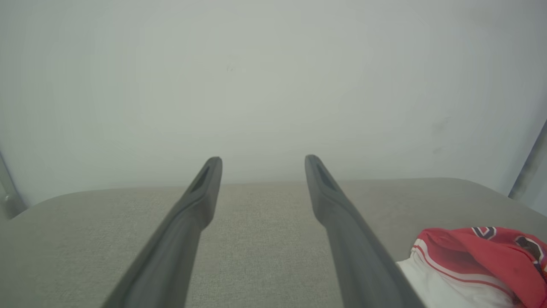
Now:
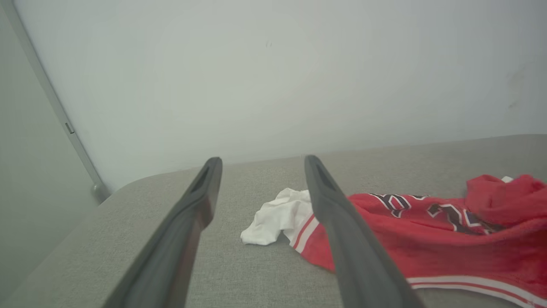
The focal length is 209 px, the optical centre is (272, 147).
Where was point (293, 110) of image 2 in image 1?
[248, 135]
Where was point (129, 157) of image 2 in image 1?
[54, 166]
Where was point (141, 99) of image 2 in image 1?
[78, 103]
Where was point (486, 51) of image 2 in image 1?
[419, 104]
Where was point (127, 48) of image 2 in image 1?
[71, 47]
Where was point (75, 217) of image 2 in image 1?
out of view
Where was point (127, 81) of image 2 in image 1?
[64, 81]
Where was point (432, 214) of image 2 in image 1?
hidden
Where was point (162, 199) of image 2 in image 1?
[83, 224]
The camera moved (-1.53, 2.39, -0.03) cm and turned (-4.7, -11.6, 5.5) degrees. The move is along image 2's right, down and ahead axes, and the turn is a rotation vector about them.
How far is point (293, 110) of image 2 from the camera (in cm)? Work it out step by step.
Match in image 1: (248, 135)
Lens distortion: small
With the camera's turn undone = (248, 135) rotated by (4.7, 11.6, -5.5) degrees = (289, 118)
Disparity in y = 118 - 110 = 8 px, too small to triangulate
Depth ≈ 62.3 cm
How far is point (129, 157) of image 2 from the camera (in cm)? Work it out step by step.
Match in image 1: (54, 166)
Lens distortion: too large to triangulate
Depth ≈ 69.1 cm
